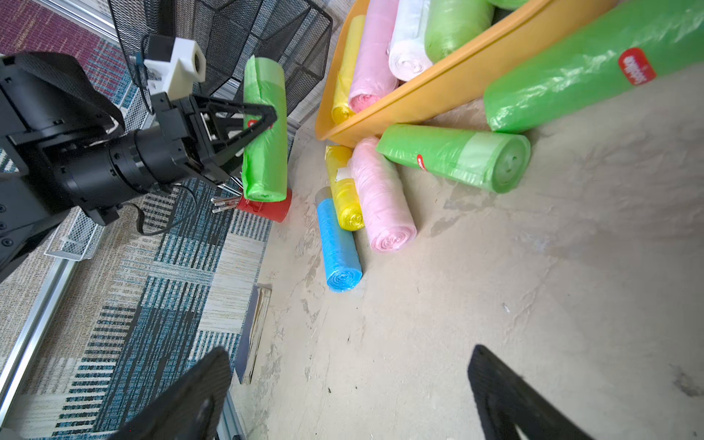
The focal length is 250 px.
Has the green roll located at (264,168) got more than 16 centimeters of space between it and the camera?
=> Yes
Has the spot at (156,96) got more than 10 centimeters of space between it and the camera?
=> Yes
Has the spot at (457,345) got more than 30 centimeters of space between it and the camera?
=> No
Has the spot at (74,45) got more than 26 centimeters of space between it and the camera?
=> Yes
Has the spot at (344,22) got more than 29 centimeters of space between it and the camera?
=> Yes
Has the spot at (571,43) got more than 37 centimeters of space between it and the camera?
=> No
